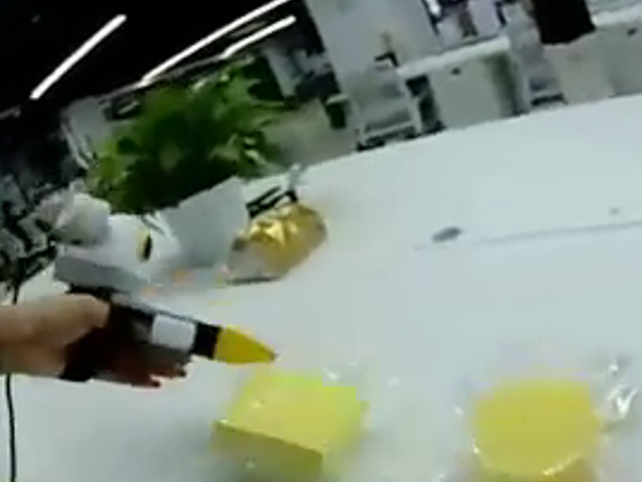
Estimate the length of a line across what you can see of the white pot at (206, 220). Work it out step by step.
Physical size ≈ 13.4 cm
Edges: (178, 243), (244, 209)
Size in pixels = √((244 - 178)² + (243 - 209)²) = 74 px
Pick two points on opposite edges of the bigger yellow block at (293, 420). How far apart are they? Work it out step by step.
Physical size ≈ 8.8 cm
Edges: (251, 474), (325, 380)
Size in pixels = √((325 - 251)² + (474 - 380)²) = 120 px
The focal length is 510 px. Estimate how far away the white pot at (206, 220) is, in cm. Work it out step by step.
Distance from the camera = focal length × physical size / size in pixels = 510 × 13.4 / 74 = 92.4 cm
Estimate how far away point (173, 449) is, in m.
0.44
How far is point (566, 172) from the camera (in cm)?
62.4
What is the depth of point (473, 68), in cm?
279.7
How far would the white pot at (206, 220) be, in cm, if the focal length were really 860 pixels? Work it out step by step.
Distance from the camera = focal length × physical size / size in pixels = 860 × 13.4 / 74 = 155.7 cm
